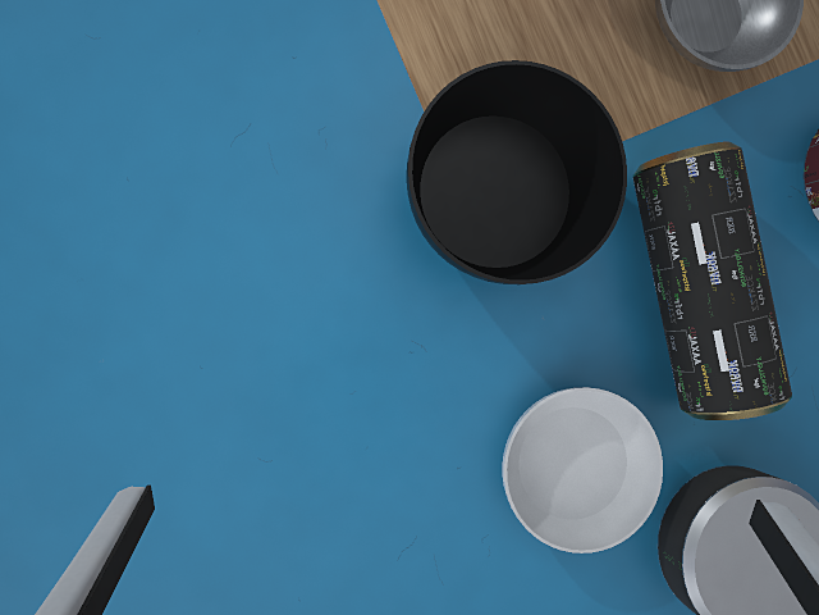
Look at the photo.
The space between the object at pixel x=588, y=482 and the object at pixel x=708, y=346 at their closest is 1.9 cm.
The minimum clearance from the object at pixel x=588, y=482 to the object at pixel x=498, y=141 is 6.0 cm.
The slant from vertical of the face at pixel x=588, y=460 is 90°.
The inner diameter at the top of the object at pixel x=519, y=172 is 10.0 cm.
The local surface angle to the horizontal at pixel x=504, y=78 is 84°.
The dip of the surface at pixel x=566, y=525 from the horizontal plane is 33°.
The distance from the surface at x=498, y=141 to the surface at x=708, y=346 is 14.9 cm.
